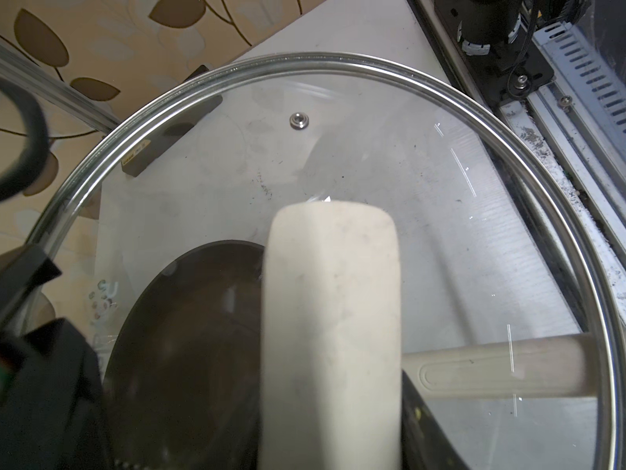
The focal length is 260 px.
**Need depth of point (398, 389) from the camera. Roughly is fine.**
Around 0.08m

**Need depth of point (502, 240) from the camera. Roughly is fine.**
Around 0.27m

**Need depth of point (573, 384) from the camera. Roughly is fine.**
Around 0.13m

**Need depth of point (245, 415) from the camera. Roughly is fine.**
Around 0.07m

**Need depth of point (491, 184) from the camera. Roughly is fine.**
Around 0.29m

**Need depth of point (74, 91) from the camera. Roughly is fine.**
Around 0.62m

